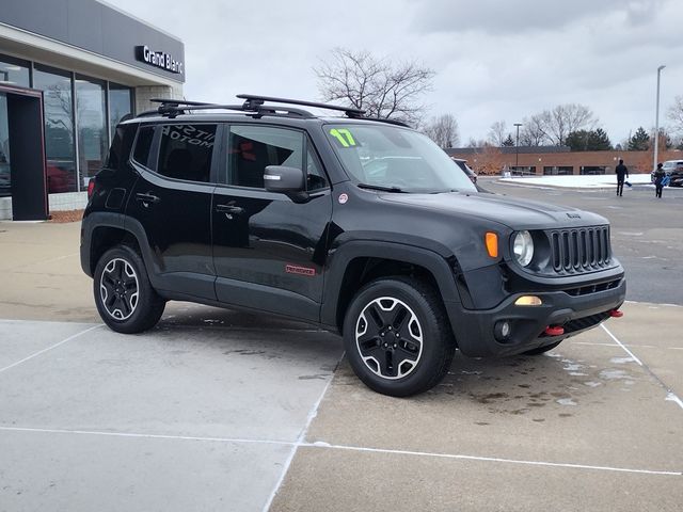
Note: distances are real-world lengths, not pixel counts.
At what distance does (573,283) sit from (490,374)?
1134mm

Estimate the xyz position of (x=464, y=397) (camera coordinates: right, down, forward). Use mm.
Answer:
(834, 957, 4934)

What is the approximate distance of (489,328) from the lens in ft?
14.5

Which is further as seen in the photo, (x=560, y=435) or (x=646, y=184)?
(x=646, y=184)

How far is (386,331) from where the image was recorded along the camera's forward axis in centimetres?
481

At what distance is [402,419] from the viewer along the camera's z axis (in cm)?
446

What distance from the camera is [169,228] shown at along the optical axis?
6031 millimetres

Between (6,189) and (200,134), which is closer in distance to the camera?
(200,134)

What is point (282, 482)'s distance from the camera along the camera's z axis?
359 cm

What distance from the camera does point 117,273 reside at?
21.2ft

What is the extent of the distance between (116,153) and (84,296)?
99.5 inches

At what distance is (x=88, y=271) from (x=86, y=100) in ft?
57.4

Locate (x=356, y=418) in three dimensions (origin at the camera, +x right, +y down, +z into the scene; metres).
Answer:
(0.09, 1.00, 4.46)

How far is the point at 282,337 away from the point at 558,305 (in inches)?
109

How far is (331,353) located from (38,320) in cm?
310

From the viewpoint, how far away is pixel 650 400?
4902 mm

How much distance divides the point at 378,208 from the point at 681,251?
10.6 m

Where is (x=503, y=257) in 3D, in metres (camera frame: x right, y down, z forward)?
(0.99, 0.01, 4.44)

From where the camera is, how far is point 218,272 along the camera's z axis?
5762 millimetres

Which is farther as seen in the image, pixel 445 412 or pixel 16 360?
pixel 16 360

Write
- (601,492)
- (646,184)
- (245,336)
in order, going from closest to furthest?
(601,492), (245,336), (646,184)

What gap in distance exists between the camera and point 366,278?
5.18 metres

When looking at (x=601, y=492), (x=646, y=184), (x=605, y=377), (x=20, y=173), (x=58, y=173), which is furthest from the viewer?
(x=646, y=184)
